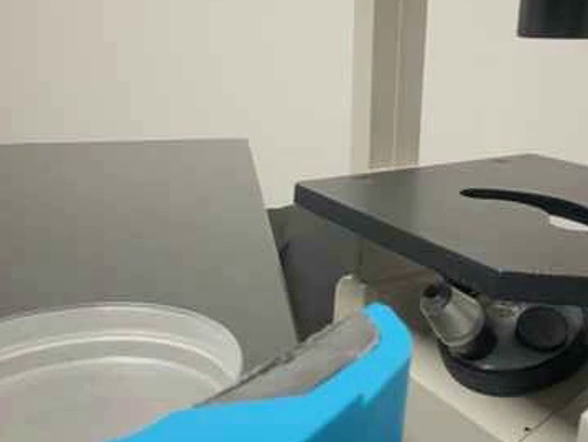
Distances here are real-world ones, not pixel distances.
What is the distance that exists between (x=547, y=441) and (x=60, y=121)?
32.36 inches

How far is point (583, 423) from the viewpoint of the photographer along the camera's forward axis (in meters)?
0.268

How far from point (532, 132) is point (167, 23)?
0.479 metres

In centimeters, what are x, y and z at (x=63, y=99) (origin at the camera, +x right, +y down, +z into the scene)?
(-30.0, -15.8, 96.3)

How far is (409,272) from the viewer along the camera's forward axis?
1.357 feet

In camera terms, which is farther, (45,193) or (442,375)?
(45,193)

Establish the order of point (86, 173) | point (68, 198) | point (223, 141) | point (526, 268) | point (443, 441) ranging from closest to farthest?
point (526, 268)
point (443, 441)
point (68, 198)
point (86, 173)
point (223, 141)

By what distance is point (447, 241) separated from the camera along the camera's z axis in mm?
284

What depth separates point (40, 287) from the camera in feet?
1.031

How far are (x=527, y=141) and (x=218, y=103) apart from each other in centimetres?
41.2

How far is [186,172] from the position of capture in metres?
0.528

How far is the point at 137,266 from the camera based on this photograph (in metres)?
0.337

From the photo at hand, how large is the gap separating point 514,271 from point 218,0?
735 mm

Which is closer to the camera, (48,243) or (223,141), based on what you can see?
(48,243)

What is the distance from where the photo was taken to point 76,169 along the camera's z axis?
544 millimetres

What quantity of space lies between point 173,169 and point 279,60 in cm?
41.6

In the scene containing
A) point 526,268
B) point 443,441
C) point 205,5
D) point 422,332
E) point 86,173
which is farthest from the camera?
point 205,5

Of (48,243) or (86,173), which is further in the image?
(86,173)

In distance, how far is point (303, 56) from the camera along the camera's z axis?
0.911 meters

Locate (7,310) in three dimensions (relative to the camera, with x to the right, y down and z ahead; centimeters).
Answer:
(-11.3, 3.6, 29.0)

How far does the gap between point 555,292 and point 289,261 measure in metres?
0.493

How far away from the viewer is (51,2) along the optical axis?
0.928 m

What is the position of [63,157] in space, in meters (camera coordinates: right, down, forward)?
(-0.183, -0.050, 0.586)
